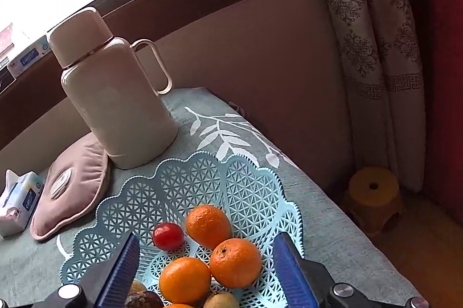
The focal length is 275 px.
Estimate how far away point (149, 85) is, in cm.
39.4
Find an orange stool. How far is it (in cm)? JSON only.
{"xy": [374, 198], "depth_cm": 80.7}
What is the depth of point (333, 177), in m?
1.00
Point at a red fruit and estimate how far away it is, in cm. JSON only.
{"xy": [168, 235], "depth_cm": 24.9}
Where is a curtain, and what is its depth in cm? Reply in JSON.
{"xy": [367, 24], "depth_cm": 55.3}
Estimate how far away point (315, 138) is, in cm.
87.6
